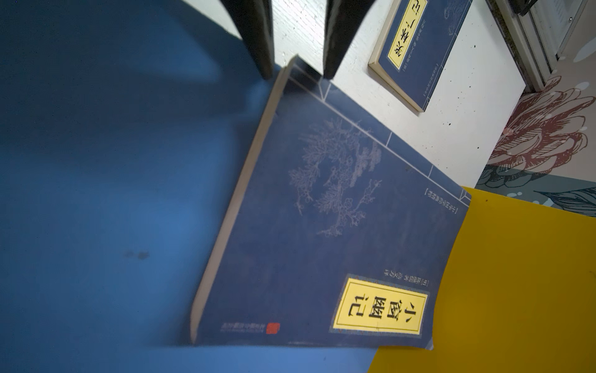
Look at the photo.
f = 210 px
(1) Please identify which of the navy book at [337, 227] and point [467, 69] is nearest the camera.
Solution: navy book at [337, 227]
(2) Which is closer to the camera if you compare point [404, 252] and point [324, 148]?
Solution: point [324, 148]
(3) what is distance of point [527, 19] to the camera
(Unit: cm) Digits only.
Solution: 40.5
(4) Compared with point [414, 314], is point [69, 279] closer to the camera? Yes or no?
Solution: yes
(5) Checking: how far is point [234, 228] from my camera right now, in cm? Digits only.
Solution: 9.3
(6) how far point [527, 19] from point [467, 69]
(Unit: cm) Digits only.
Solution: 17.7
